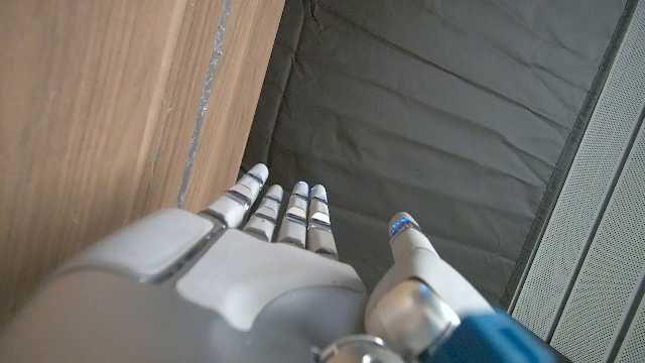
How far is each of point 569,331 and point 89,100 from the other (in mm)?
1717

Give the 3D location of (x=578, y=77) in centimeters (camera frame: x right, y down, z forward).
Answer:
(66.8, -27.5, 59.7)

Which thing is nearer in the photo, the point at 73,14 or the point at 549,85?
the point at 73,14

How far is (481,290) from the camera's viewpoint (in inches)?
25.51

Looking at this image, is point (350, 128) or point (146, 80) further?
point (350, 128)

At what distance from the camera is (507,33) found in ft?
1.841

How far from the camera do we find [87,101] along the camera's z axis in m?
0.129

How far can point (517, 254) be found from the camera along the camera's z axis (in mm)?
647

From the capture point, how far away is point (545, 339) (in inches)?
44.69

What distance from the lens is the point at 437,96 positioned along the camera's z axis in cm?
56.1

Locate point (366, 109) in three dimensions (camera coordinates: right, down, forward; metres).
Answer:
(0.097, -0.179, 0.545)

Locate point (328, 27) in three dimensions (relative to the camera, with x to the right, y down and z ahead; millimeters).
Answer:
(4, -340, 512)

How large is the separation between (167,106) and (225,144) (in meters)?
0.176

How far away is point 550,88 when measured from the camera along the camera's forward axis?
592 mm

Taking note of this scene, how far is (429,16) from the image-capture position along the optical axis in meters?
0.535

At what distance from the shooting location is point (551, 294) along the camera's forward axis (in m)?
1.165

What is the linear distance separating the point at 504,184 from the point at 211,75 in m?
0.718

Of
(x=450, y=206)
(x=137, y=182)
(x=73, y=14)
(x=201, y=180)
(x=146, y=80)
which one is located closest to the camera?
(x=73, y=14)

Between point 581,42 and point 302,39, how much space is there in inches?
28.23

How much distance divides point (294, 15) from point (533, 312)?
1685 mm

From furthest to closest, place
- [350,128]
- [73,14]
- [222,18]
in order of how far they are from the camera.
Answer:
[350,128], [222,18], [73,14]

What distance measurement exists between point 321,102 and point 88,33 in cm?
44.3

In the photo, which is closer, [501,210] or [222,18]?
[222,18]
